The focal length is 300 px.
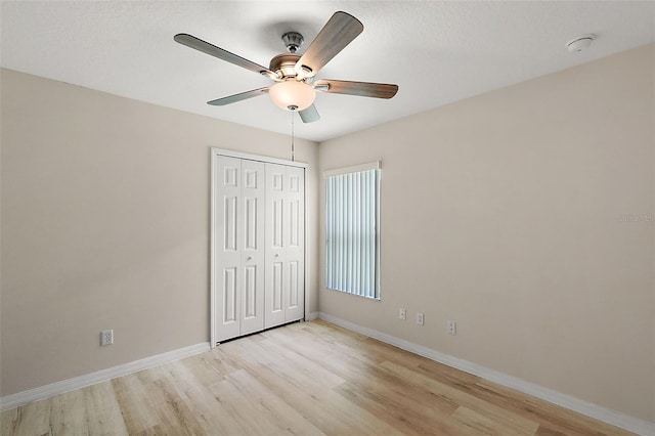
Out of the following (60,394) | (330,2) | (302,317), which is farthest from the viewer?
(302,317)

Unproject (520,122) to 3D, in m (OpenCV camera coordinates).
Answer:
(1.61, -0.80, 2.52)

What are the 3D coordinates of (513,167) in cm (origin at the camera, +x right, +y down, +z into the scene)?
(158, -43, 257)

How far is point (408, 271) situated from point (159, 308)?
2.59 meters

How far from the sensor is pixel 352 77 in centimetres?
241

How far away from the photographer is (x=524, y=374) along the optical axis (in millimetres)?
2463

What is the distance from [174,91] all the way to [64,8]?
1045 mm

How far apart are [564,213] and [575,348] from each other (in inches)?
39.4

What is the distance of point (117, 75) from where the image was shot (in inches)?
94.3

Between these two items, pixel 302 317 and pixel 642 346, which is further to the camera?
pixel 302 317

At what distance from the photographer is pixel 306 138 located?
426 cm

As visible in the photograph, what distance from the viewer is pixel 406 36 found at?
1887mm

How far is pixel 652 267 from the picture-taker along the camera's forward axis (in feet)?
6.41

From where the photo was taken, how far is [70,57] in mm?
2146

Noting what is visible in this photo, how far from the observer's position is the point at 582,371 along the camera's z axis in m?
2.20

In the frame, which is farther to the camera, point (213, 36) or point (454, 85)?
point (454, 85)

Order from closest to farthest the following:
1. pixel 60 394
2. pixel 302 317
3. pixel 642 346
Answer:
pixel 642 346
pixel 60 394
pixel 302 317

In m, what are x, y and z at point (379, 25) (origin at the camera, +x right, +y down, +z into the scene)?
(0.30, -1.14, 1.78)

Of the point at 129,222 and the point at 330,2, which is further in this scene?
the point at 129,222

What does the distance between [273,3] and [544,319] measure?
9.49 feet

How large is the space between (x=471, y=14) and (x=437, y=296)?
238 centimetres

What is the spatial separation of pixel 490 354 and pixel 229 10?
3224 mm

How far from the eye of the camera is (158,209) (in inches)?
118
